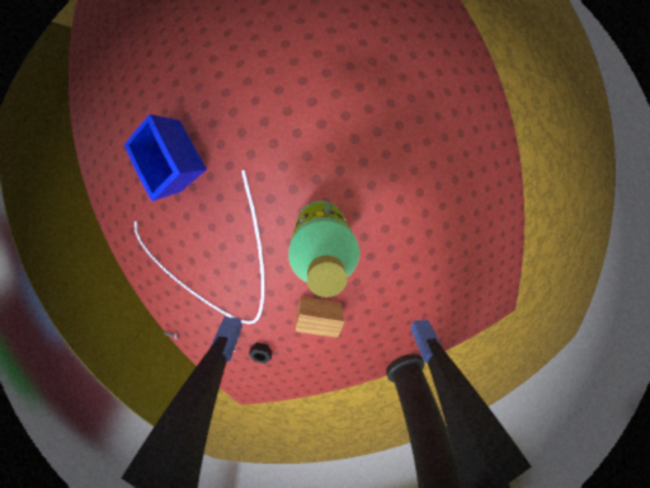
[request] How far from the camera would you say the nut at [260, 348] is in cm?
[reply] Seen from the camera, the nut at [260, 348] lies at a depth of 36.0 cm.
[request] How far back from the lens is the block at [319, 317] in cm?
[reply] Relative to the camera, the block at [319, 317] sits at a depth of 29.9 cm.
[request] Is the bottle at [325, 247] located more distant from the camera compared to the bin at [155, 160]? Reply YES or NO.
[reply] NO.
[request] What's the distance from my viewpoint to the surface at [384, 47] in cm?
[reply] Measured from the camera, the surface at [384, 47] is 20.7 cm away.
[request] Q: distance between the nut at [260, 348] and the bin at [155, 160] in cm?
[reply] Straight-line distance, the nut at [260, 348] to the bin at [155, 160]: 35.3 cm.
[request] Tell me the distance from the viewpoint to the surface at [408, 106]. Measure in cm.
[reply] Relative to the camera, the surface at [408, 106] sits at a depth of 24.1 cm.
